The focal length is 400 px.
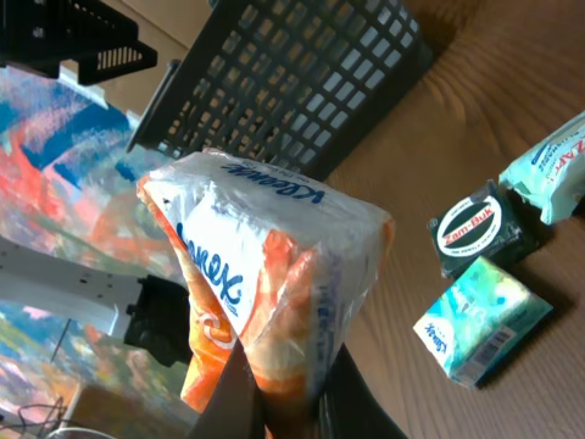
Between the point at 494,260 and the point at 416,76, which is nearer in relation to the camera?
the point at 494,260

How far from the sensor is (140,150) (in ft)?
3.31

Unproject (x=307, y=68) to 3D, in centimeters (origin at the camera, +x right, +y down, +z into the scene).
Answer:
(2.0, -19.6, 51.5)

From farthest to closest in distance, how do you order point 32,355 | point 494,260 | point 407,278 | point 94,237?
point 32,355
point 94,237
point 407,278
point 494,260

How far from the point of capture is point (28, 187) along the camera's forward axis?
104.6 centimetres

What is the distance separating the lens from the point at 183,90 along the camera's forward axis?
1.693ft

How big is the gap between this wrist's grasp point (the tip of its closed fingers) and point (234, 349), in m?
0.02

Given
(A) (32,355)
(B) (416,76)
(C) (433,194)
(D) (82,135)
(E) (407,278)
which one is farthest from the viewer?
(A) (32,355)

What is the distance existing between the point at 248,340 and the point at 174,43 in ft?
3.02

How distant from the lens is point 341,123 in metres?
0.57

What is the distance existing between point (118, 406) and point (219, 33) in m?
1.70

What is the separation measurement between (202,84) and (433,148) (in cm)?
30.1

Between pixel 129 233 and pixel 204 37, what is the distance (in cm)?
82.3

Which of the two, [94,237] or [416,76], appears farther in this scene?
[94,237]

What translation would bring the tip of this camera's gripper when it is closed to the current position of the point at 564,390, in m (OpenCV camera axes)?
(0.157, 0.062, 0.133)

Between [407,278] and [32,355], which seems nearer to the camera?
[407,278]

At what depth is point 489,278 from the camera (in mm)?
268

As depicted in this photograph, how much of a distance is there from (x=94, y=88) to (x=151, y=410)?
4.575 feet

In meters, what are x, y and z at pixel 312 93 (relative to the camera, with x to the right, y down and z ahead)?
(0.027, -0.172, 0.538)

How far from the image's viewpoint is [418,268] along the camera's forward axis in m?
0.37

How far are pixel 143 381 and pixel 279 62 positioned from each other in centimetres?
151.4

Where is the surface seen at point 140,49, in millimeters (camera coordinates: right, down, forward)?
(-145, -162, 369)

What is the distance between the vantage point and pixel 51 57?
10.60 inches

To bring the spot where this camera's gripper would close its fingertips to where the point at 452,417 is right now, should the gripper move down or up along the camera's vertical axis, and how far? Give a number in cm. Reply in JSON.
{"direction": "down", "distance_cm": 10.0}

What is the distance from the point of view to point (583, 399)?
0.22 meters

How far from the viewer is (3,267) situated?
43.2 cm

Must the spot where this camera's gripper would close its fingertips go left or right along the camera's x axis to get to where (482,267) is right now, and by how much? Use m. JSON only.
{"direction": "right", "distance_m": 0.136}
